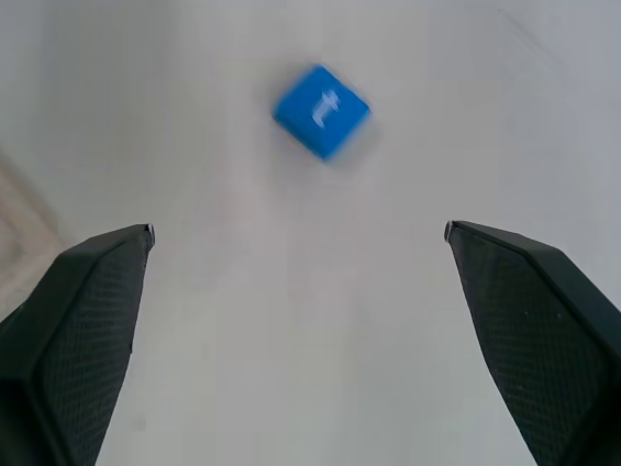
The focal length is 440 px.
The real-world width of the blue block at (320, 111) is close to 31 millimetres.
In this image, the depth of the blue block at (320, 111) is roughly 179 millimetres.
